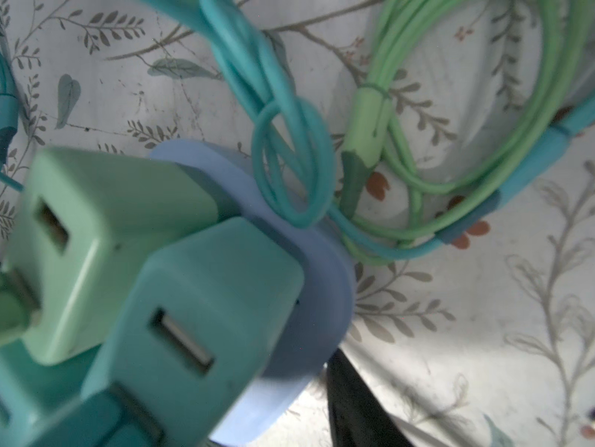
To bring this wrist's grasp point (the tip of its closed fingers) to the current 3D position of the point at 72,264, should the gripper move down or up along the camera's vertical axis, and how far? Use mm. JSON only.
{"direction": "up", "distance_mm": 42}

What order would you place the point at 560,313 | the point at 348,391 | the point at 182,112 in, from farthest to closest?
the point at 182,112 > the point at 560,313 > the point at 348,391

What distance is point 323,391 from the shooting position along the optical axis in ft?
0.398

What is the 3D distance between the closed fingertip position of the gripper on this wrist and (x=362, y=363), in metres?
0.045

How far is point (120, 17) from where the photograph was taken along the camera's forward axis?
4.55 inches

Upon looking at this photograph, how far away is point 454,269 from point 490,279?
0.011 metres

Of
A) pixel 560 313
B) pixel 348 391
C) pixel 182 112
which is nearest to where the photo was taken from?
pixel 348 391

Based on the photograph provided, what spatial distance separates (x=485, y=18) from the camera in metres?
0.087

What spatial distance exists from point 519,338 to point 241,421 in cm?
10.5

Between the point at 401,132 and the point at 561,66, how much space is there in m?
0.045

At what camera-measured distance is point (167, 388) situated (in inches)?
1.56

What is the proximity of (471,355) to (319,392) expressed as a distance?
0.064 metres

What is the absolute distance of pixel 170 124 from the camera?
0.389ft

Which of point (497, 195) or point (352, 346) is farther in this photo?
point (352, 346)

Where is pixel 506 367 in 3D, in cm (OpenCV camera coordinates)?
(7.5, 4.9, 10.2)

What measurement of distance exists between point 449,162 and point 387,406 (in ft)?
0.319

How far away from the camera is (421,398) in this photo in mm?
111

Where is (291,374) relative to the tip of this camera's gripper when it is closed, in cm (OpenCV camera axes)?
(0.9, 0.1, -0.6)

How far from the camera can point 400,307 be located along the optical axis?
10.7 centimetres

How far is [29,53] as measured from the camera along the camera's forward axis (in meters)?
0.133

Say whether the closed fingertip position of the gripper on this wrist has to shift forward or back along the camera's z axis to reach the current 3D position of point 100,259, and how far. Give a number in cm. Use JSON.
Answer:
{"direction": "back", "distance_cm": 5.5}

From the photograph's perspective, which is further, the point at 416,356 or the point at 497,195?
the point at 416,356

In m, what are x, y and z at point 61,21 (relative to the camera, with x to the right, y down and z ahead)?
(-0.134, -0.107, 0.124)

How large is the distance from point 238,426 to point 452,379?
0.278 ft

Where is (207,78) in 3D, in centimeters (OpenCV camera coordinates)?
(-4.2, -6.3, 11.1)

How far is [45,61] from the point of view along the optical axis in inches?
5.16
